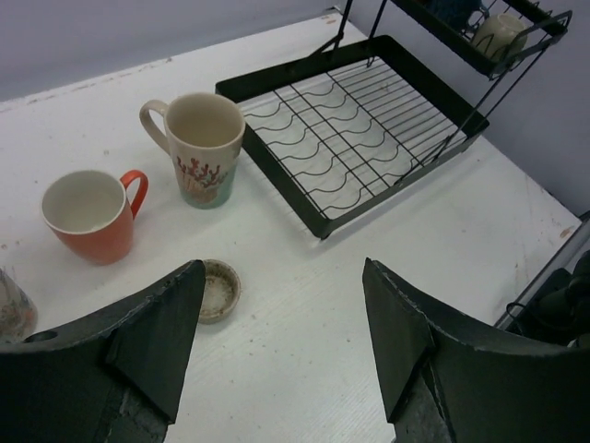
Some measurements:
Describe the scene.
A white tabletop holds several cups and a small round dish on the left, with a dark two-level wire rack toward the upper right. Some items sit on the rack's upper level, while its lower level is empty. Two black gripper fingers reach in from the bottom of the view.
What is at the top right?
It is a dark metal wire rack with two levels.
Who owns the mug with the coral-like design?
Can't tell from the photo.
I need to know which is nearer the camera, the surface at (384, 293) or the low tan cup seen at (219, 289).
the surface at (384, 293)
